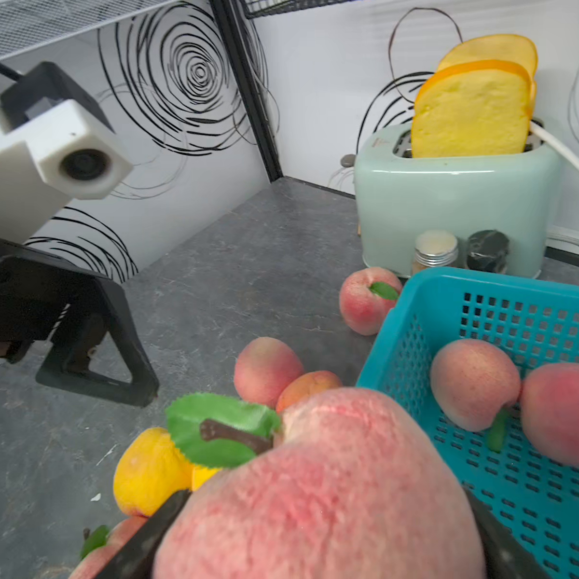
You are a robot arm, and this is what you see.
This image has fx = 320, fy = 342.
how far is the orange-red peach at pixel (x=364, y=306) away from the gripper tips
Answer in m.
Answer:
0.278 m.
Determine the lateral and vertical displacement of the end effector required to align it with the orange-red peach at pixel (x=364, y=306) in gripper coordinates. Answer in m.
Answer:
Right: 0.047 m / down: 0.094 m.
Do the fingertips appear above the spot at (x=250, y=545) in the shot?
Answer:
Yes.
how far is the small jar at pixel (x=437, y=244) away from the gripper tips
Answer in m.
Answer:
0.276 m.
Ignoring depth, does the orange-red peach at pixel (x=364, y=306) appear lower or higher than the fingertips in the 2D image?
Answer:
Higher.
